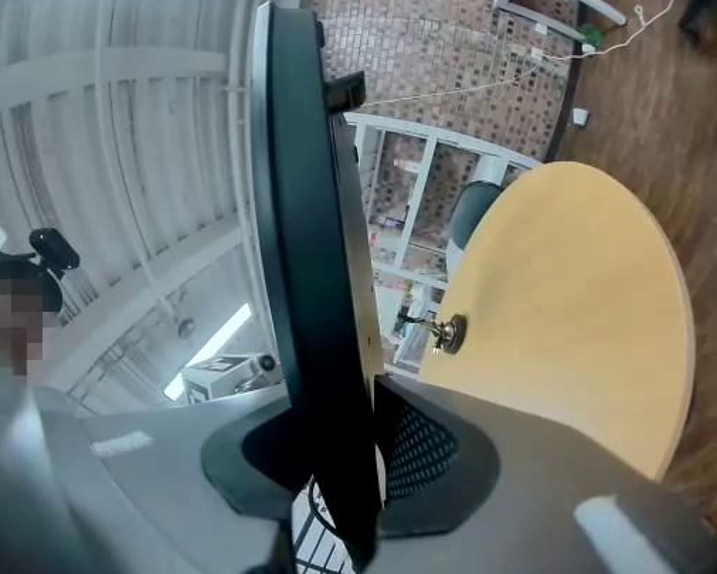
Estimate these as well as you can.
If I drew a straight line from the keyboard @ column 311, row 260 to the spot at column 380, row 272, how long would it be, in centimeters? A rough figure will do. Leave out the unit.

241

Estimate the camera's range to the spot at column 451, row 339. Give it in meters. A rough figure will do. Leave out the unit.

0.62

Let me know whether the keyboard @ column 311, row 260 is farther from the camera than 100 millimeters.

No

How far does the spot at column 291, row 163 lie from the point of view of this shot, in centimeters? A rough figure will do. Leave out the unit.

7

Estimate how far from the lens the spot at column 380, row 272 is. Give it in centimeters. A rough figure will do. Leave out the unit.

246

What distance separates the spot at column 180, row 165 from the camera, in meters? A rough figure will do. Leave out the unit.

1.39

